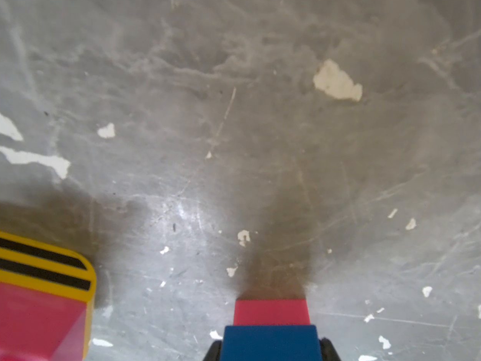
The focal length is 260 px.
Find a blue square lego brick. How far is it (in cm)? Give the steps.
Pixel: (269, 356)
Opposite edges: (220, 357), (320, 356)
Size in pixels = √((320 - 220)² + (357 - 356)²) = 100 px
Actual size ≈ 3.0 cm
Distance = focal length × actual size / size in pixels = 260 × 3.0 / 100 = 7.8 cm
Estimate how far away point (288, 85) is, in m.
0.065
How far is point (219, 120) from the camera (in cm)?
6.8
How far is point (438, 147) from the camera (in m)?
0.075
